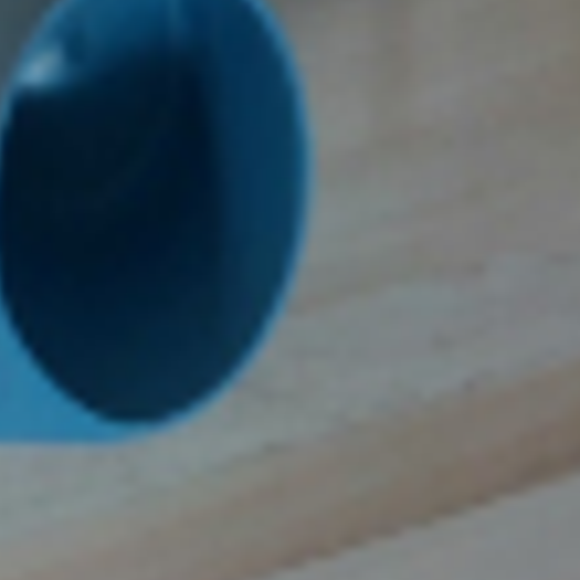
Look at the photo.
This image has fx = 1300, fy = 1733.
In the actual world, point column 110, row 458 is how far from the blue plastic cup located at column 110, row 205?
A. 14.0 centimeters
B. 9.6 centimeters
C. 6.6 centimeters
=> C
In the actual world, point column 216, row 15 is how far from point column 142, row 427?
A. 1.6 centimeters
B. 3.0 centimeters
C. 10.3 centimeters
D. 5.6 centimeters
=> C
In the actual world, point column 237, row 532 is how far from point column 363, row 15?
A. 6.9 centimeters
B. 13.8 centimeters
C. 9.7 centimeters
=> B
In the actual world, point column 258, row 58 is how far from point column 363, row 226?
A. 5.8 centimeters
B. 11.3 centimeters
=> B
